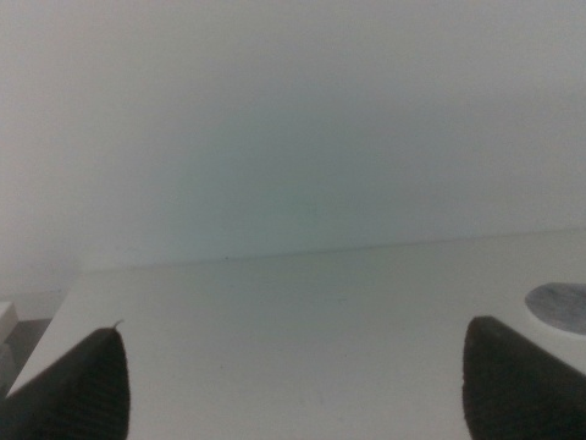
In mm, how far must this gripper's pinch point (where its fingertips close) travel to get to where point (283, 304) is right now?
438

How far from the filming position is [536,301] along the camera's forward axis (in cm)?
51.6

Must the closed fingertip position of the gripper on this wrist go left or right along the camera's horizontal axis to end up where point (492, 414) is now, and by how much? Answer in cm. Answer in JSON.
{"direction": "right", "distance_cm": 3.6}

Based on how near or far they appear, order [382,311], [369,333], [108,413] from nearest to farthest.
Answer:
[108,413]
[369,333]
[382,311]

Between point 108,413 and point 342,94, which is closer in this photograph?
point 108,413

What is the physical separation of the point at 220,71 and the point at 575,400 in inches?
20.97

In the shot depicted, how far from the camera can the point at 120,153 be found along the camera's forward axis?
1.955 ft

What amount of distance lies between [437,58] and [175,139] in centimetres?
29.1

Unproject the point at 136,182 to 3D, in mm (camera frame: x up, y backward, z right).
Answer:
(41, -611, -174)

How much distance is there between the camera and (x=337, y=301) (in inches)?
21.77

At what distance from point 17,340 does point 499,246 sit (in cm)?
53.9

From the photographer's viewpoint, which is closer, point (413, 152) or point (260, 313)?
point (260, 313)

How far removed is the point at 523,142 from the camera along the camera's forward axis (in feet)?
2.072

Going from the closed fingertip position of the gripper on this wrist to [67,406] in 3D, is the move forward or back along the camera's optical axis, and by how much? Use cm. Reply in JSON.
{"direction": "back", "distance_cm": 2.9}

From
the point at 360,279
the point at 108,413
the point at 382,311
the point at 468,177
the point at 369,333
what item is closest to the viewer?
the point at 108,413

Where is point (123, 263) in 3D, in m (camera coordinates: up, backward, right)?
(-0.051, -0.650, -0.200)

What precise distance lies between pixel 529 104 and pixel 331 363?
0.369 m

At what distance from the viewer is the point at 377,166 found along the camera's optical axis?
2.057ft

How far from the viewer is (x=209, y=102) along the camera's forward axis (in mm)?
581

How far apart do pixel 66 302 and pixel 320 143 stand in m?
0.325

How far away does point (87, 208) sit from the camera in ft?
2.028

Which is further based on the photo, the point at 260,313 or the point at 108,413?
the point at 260,313

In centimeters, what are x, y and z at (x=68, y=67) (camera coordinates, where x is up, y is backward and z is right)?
(15.3, -55.7, -22.6)

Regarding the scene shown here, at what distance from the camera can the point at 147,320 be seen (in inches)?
21.40

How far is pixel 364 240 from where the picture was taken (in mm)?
663

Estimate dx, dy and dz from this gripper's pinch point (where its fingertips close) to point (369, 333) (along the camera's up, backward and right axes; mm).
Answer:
(-72, -376, 66)

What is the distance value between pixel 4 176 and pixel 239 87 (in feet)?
0.897
